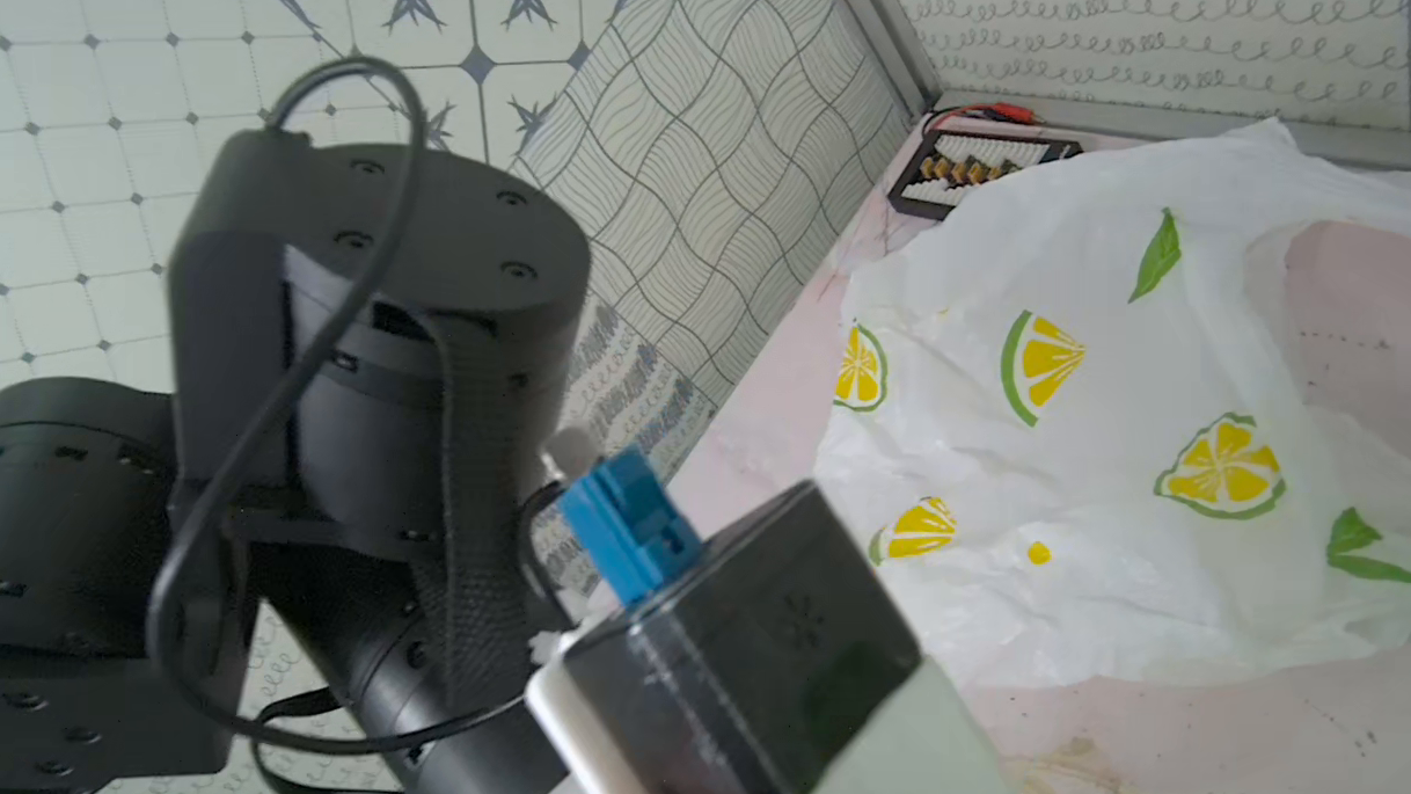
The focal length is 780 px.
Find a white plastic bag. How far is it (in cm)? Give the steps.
Pixel: (1185, 537)
Opposite edges: (1254, 126), (1324, 659)
Apparent span = sqrt((1324 - 1254)^2 + (659 - 126)^2) = 538 px
Actual span ≈ 27.1 cm
Distance = focal length * actual span / apparent span = 780 * 27.1 / 538 = 39.3 cm
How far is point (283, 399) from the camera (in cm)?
13.9
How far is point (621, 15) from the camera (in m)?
0.59
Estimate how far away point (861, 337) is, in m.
0.55
